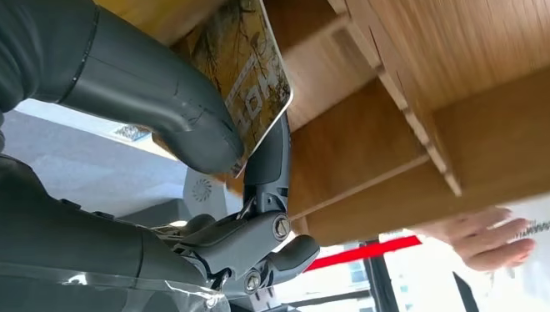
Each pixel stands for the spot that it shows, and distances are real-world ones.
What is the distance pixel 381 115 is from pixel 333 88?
0.03 m

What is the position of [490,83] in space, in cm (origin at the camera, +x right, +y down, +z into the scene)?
(12.2, -4.1, 21.0)

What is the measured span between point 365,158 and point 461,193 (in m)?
0.06

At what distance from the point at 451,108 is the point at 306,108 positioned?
86 mm

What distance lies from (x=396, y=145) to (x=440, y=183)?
4.2 cm

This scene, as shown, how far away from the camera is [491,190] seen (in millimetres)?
201

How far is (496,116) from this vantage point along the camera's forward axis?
0.683ft

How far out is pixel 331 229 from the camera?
0.772 ft

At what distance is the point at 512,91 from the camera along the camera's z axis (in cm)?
20.8

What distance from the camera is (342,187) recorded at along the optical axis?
0.21m

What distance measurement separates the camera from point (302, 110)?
0.22 metres

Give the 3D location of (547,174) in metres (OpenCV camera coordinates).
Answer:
(0.140, 0.010, 0.192)

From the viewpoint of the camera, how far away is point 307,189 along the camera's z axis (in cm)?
21.6

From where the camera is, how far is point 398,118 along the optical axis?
198 mm

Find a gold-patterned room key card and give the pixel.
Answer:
[247,77]
